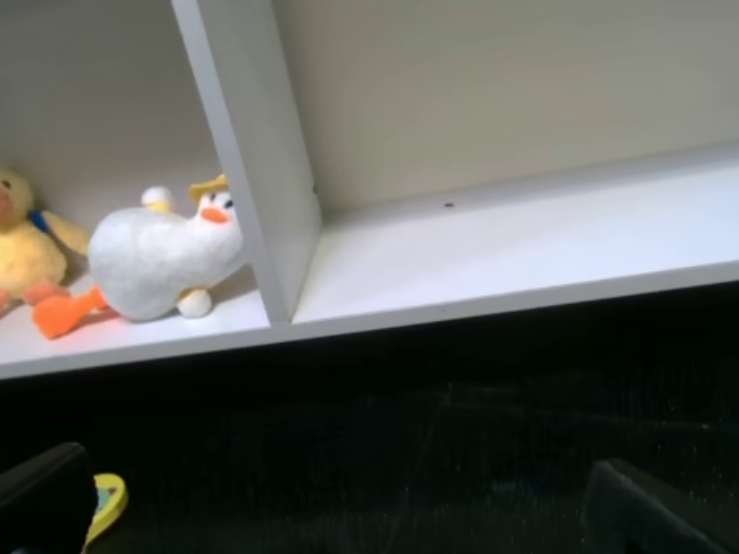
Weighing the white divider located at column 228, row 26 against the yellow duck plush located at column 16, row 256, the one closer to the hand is the white divider.
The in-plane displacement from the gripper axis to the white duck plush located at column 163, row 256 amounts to 12.0 cm to the left and 6.3 cm down.
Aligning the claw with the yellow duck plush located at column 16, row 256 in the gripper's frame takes 27.2 cm to the left and 9.9 cm down.
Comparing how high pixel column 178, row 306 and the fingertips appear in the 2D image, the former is higher.
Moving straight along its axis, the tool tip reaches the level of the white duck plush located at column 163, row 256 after 23.1 cm.
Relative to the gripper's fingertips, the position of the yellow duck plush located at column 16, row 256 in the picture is higher.
